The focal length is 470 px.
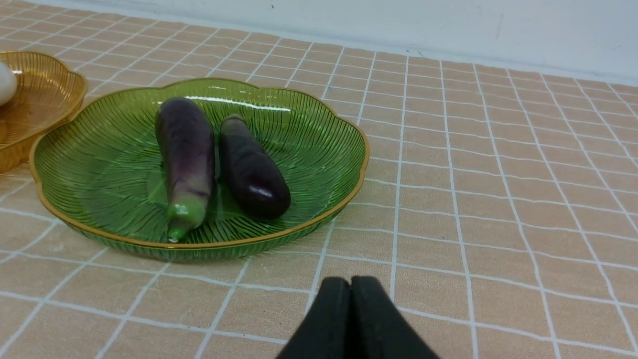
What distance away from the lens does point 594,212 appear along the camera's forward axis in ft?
1.325

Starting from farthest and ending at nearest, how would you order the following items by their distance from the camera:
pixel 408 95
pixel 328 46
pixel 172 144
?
1. pixel 328 46
2. pixel 408 95
3. pixel 172 144

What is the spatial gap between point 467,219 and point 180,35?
0.517m

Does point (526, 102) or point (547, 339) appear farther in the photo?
point (526, 102)

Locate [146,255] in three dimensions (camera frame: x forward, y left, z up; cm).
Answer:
(32.0, 11.4, -5.1)

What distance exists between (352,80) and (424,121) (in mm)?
133

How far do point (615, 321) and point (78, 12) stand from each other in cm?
80.2

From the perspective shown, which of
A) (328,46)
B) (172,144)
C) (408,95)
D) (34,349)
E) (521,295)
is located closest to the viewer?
(34,349)

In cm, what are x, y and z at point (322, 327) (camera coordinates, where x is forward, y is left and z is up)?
(8.9, -0.1, -2.8)

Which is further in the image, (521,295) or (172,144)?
(172,144)

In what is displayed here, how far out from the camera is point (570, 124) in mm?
556

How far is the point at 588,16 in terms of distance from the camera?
652mm

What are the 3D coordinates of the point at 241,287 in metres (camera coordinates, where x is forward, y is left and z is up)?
(0.302, 0.049, -0.069)

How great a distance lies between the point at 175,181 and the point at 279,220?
8.0 centimetres

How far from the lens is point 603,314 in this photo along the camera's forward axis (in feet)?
0.999

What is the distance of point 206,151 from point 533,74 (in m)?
0.527

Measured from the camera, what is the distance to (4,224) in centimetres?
33.8

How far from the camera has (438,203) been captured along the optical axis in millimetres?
397

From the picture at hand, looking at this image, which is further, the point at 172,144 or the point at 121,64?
the point at 121,64

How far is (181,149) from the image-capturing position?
1.200ft

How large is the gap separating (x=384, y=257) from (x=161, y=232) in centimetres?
16.1

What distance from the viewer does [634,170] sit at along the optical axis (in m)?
0.470

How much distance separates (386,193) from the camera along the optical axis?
0.406 metres
